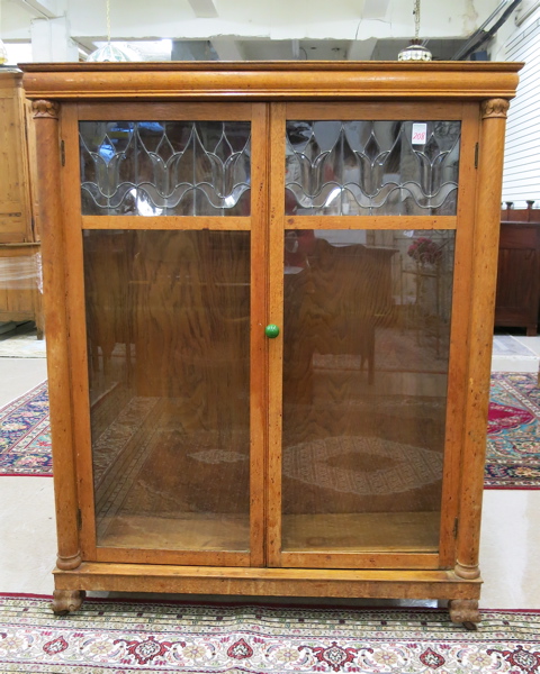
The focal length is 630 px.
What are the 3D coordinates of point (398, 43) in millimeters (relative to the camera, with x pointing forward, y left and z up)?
(10352, -2124, 4851)

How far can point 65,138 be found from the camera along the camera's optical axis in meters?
1.71

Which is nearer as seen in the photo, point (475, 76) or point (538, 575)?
point (475, 76)

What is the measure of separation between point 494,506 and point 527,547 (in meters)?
0.36

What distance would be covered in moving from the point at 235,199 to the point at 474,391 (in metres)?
0.85

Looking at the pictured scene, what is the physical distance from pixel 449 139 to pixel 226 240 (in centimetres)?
67

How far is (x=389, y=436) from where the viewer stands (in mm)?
1902

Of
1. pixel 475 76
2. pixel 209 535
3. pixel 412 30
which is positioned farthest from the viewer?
pixel 412 30

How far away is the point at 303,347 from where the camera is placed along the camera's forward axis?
1836 mm

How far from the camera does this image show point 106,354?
1.88m

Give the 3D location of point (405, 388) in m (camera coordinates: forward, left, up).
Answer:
(1.88, -0.41, -0.15)

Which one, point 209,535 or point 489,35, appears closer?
point 209,535

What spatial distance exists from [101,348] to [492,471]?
80.8 inches

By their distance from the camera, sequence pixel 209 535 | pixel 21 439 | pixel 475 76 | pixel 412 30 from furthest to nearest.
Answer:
pixel 412 30 > pixel 21 439 > pixel 209 535 > pixel 475 76

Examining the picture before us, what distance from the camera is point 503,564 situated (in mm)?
2160

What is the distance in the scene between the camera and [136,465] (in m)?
1.96

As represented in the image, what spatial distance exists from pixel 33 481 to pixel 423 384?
192 centimetres

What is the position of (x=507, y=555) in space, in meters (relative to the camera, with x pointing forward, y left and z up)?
(2.22, -0.84, -0.78)

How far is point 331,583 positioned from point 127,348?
3.01ft

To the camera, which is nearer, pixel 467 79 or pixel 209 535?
pixel 467 79

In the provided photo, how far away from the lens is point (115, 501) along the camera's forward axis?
193 centimetres

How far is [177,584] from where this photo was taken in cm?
182

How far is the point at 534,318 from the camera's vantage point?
634 centimetres
